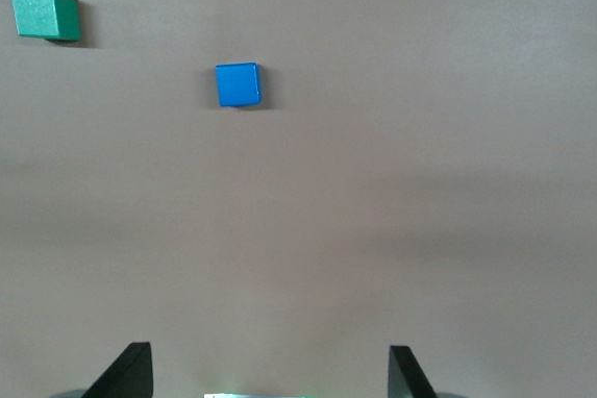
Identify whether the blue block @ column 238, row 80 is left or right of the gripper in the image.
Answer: left
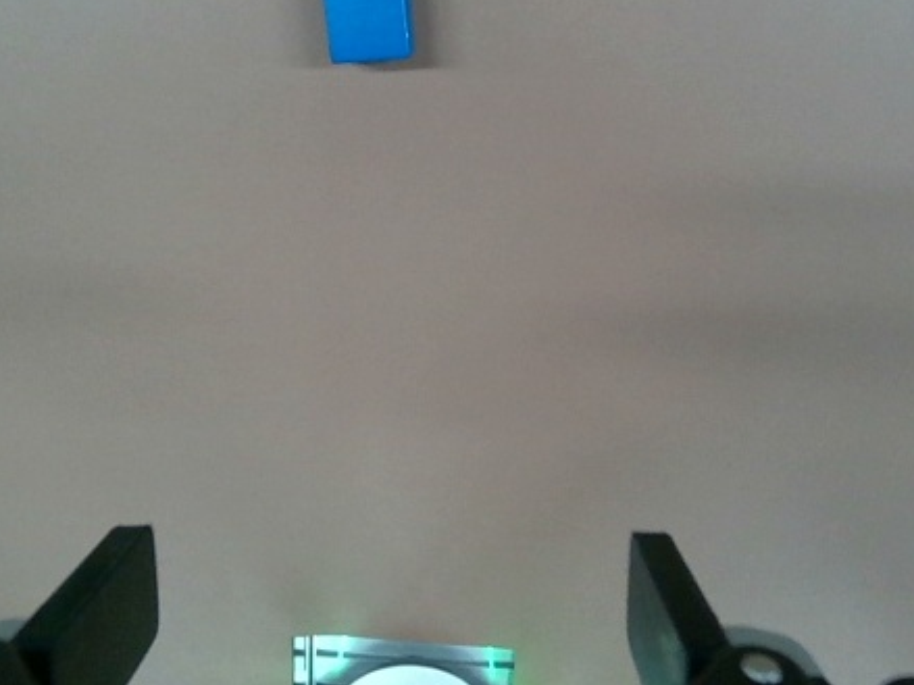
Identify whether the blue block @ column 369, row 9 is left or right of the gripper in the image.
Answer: left
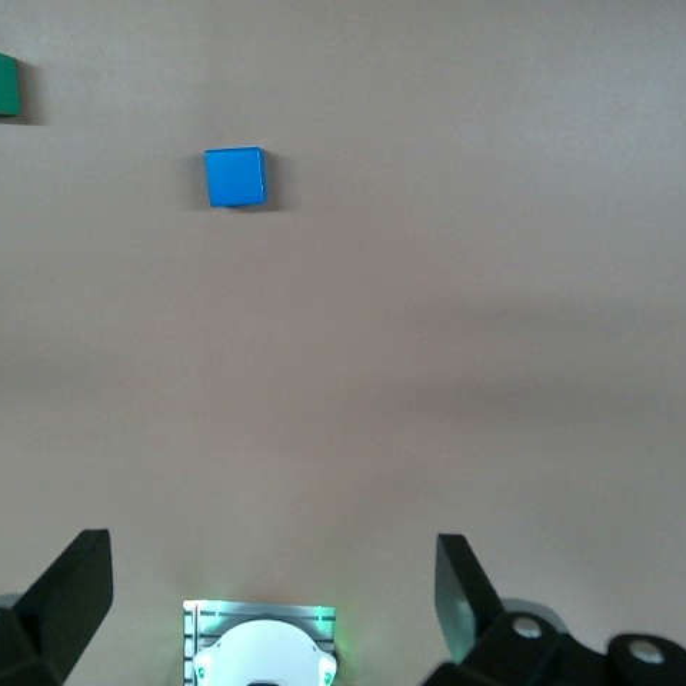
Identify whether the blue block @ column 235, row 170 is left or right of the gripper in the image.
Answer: left
